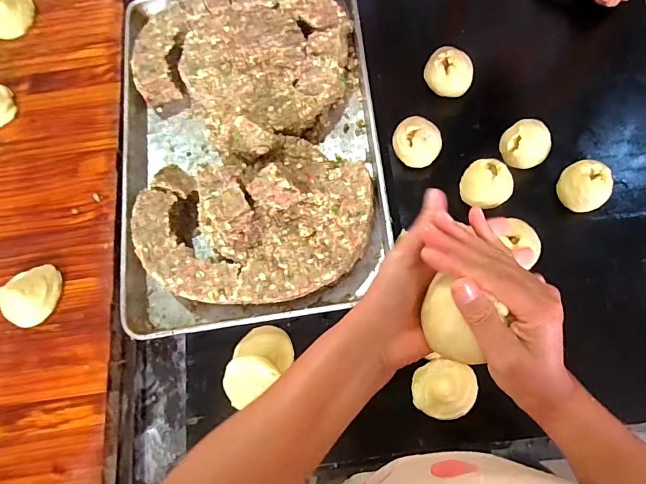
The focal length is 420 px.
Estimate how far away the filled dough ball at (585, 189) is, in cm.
64.3
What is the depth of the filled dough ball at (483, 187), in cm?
64.9
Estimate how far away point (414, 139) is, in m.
0.64
